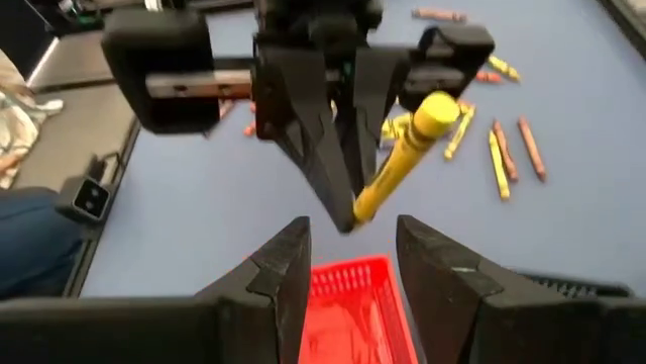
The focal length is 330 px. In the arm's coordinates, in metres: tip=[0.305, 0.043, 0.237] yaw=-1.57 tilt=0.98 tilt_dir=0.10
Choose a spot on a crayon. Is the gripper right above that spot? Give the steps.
Crayon: pixel (413, 147)
Going straight down, the gripper lands at: (372, 347)
Offset right in the picture ≈ 0.018 m
Offset up in the picture ≈ 0.008 m
Picture right, in the arm's axes = (cos(yaw), sin(yaw)) = (cos(-1.57), sin(-1.57)) = (0.001, -1.000)
Picture up, in the arm's axes = (-sin(yaw), cos(yaw)) = (1.000, 0.001)
Move = offset right * picture right + offset up * picture up = 0.018 * (0.001, -1.000) + 0.008 * (1.000, 0.001) = (0.008, -0.018) m
Target = tip + move = (0.305, 0.043) + (0.008, -0.018) = (0.313, 0.025) m
Length of the move = sqrt(0.008^2 + (-0.018)^2) = 0.01970 m
Lined up (within 0.02 m)? 0.01970 < 0.02, so yes
